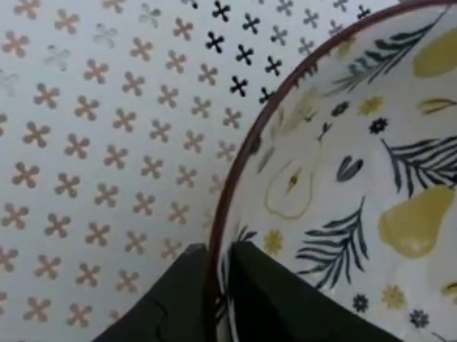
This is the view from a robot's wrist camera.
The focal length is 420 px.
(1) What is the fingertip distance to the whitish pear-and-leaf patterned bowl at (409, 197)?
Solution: 3.3in
